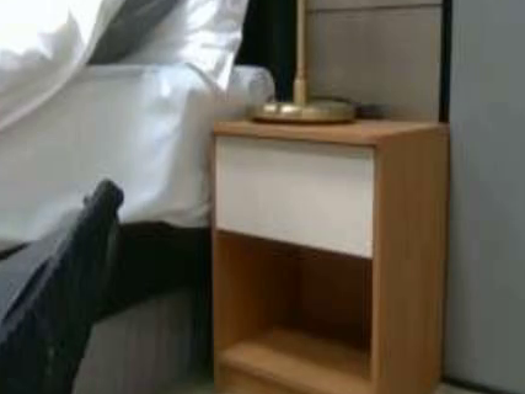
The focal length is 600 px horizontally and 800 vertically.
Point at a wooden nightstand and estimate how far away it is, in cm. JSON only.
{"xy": [330, 213], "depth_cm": 102.9}
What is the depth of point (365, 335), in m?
1.314
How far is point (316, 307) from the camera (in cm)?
140.7
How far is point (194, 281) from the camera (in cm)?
125.0
